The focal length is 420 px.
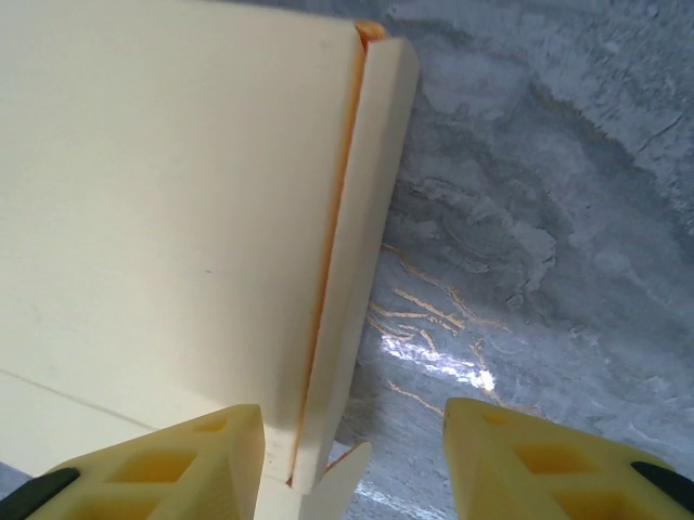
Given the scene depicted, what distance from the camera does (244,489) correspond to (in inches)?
3.12

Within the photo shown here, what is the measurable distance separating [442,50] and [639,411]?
110 mm

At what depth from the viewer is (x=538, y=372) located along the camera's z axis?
120 millimetres

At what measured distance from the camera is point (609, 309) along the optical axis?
0.110 m

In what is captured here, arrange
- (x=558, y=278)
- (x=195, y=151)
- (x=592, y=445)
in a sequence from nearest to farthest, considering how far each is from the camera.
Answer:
1. (x=592, y=445)
2. (x=195, y=151)
3. (x=558, y=278)

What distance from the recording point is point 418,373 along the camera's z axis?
131 mm

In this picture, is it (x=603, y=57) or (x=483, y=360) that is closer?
(x=603, y=57)

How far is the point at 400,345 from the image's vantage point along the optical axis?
0.425 feet

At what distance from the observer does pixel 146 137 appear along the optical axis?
0.091m

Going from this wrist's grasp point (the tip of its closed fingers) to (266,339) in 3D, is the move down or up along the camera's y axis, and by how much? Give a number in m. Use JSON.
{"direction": "up", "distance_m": 0.018}

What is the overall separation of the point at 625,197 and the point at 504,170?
29 mm

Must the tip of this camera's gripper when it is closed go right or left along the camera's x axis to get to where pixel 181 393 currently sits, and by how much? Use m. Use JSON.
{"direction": "left", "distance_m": 0.042}

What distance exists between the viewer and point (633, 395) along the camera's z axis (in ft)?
0.376

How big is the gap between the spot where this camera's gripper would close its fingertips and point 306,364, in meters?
0.016

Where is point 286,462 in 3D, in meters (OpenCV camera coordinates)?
(-0.015, 0.048, 0.101)

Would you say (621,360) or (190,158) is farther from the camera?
(621,360)

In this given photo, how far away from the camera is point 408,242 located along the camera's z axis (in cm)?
12.0

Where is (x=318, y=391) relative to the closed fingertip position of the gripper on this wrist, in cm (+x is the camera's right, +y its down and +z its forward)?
(-0.8, -0.6, 0.2)

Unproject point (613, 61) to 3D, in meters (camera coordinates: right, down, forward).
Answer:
(0.060, -0.045, 0.095)

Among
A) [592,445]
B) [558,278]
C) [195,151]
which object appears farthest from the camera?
[558,278]

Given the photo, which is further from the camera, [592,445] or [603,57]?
[603,57]

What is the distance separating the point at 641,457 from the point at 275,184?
7.9cm

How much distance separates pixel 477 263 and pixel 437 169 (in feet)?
0.092

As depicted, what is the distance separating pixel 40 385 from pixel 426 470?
0.121 m

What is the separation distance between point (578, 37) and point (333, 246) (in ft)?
0.241

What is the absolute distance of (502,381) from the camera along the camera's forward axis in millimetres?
124

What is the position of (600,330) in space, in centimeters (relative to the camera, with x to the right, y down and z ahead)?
(6.7, 1.9, 11.2)
